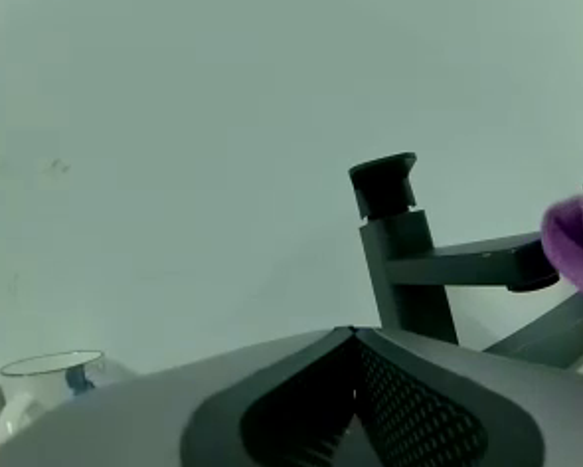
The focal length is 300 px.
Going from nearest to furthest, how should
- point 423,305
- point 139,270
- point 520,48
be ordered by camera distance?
1. point 423,305
2. point 139,270
3. point 520,48

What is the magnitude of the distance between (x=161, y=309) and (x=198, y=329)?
3.4cm

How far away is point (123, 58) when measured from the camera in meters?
0.26

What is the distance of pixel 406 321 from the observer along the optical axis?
0.19 meters

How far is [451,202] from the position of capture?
0.944ft

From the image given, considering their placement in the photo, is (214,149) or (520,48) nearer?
(214,149)

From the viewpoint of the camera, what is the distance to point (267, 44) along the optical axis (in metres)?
0.28

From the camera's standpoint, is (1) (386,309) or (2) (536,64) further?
(2) (536,64)

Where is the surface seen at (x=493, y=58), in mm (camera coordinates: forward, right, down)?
(330, 295, -259)

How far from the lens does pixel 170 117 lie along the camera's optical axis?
0.26 m

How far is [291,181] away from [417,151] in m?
0.14

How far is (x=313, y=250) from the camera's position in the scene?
0.860 ft

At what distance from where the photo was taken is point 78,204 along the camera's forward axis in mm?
240

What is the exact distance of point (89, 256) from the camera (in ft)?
0.78

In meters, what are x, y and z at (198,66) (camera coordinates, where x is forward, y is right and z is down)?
(0.271, -0.099, -0.162)

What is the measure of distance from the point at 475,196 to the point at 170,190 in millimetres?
312

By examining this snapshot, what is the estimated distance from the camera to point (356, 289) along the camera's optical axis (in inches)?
10.30

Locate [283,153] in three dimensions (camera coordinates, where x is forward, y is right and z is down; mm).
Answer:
(271, -9, -74)

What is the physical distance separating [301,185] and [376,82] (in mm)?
153

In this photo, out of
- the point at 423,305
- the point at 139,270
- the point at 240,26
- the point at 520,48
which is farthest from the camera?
the point at 520,48

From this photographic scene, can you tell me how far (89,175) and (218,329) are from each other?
171 millimetres

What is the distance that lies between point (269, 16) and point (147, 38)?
0.14 m
